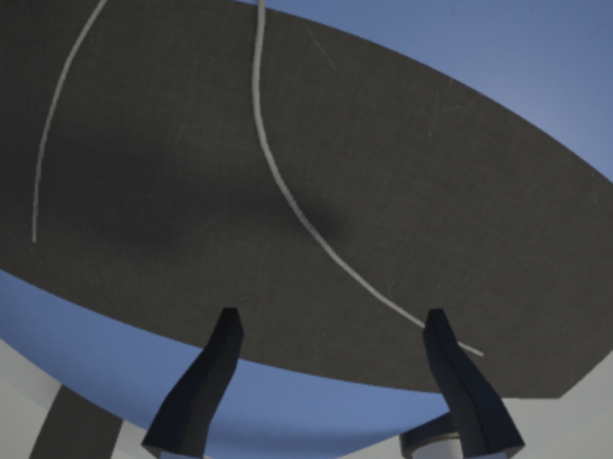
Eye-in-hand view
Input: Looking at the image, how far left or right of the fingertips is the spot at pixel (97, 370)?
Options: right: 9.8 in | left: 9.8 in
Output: left: 9.8 in
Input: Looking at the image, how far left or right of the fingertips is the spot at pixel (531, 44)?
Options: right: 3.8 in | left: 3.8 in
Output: right: 3.8 in
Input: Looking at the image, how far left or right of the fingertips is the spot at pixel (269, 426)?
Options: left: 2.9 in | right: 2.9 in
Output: left: 2.9 in
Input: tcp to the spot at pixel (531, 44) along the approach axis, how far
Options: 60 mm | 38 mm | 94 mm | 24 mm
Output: 60 mm
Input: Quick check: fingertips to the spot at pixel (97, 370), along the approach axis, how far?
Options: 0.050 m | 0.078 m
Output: 0.050 m
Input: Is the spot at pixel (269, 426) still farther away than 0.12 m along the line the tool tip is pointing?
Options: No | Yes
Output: No
